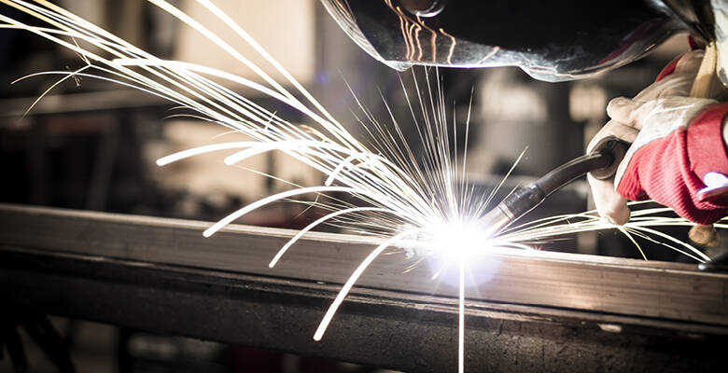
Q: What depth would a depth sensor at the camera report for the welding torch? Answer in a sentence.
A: The z-distance from the camera to the welding torch is 77.7 cm.
